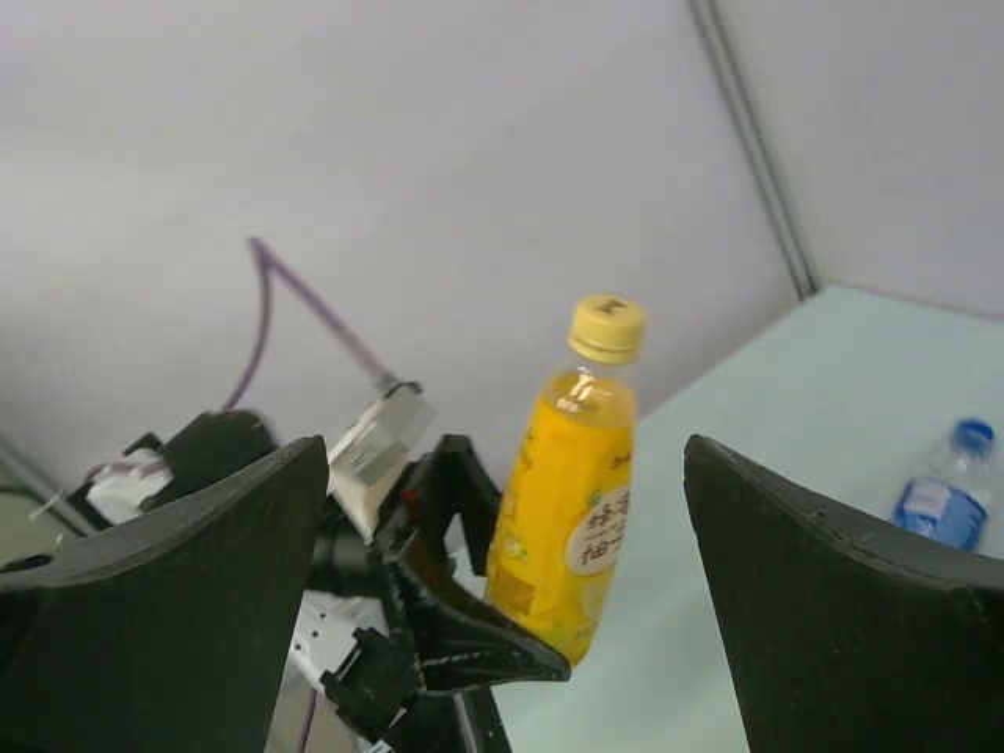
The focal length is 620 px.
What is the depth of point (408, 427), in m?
0.31
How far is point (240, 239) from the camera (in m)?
0.74
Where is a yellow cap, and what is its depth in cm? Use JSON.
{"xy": [607, 322], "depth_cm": 25.3}
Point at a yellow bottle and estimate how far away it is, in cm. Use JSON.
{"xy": [567, 501], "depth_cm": 28.4}
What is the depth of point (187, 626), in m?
0.09
